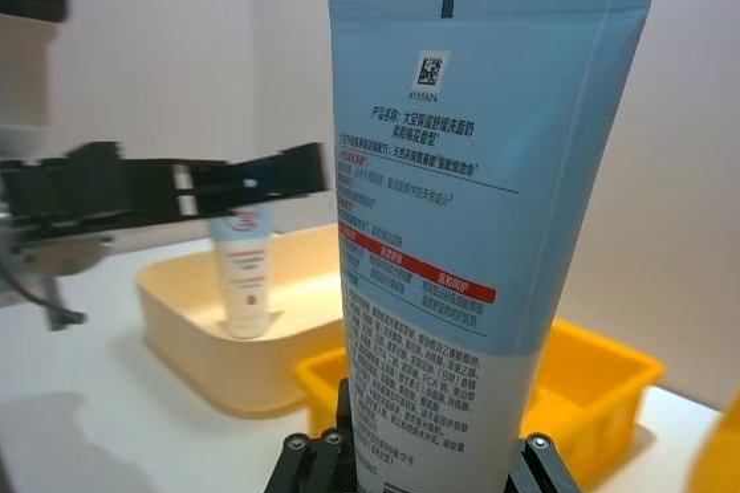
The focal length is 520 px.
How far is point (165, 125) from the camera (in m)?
0.821
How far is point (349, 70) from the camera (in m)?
0.109
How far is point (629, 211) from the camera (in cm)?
49.9
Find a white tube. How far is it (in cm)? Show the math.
Location: (240, 235)
Edges: (219, 273), (268, 273)
Span in the image = 268 - 219 = 49 px
Physical span ≈ 5.1 cm
Depth = focal length · physical span / span in the image = 520 · 5.1 / 49 = 54.1 cm
